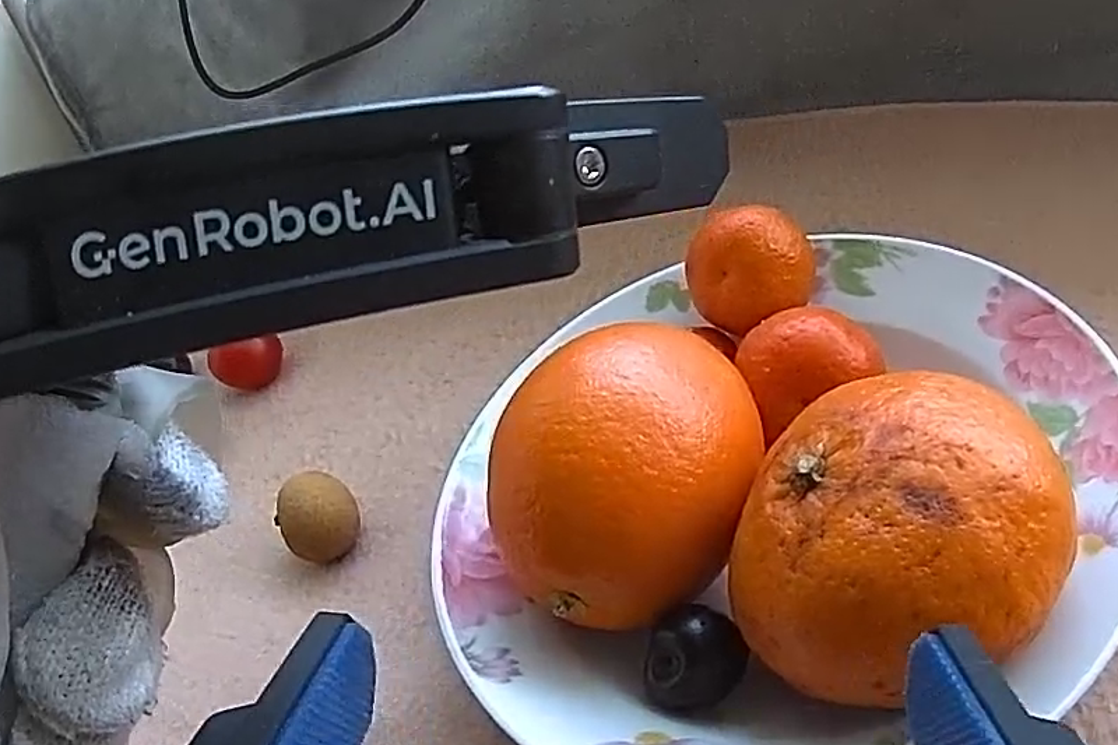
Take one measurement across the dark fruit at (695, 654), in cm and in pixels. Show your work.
Real size ~ 2.4 cm
Edges: (695, 603), (695, 709)
Size in the image = 709 - 603 = 106 px
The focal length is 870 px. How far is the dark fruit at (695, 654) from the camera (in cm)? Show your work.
Depth = focal length * real size / size in the image = 870 * 2.4 / 106 = 19.7 cm
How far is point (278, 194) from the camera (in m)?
0.068
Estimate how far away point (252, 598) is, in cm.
26.1
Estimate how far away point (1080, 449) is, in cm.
19.0
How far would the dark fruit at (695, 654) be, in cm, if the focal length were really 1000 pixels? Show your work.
Depth = focal length * real size / size in the image = 1000 * 2.4 / 106 = 22.6 cm
